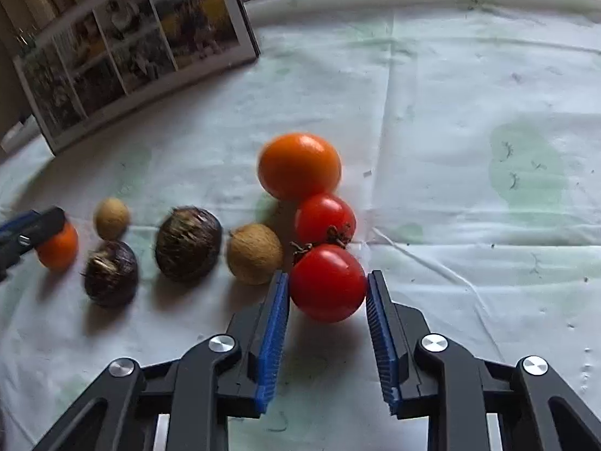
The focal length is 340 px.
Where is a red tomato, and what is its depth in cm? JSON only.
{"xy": [326, 284], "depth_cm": 11.5}
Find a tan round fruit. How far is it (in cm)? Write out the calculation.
Location: (253, 249)
Edge pixels: (254, 223), (254, 284)
Size in the image = 284 - 223 = 61 px
True size ≈ 2.6 cm
Distance = focal length · true size / size in the image = 340 · 2.6 / 61 = 14.5 cm
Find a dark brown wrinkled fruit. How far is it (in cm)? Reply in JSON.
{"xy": [190, 235], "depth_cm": 15.1}
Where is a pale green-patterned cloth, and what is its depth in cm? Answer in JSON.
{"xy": [550, 183], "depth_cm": 14.1}
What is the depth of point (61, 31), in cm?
24.3
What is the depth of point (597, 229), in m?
0.118
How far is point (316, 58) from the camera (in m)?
0.263
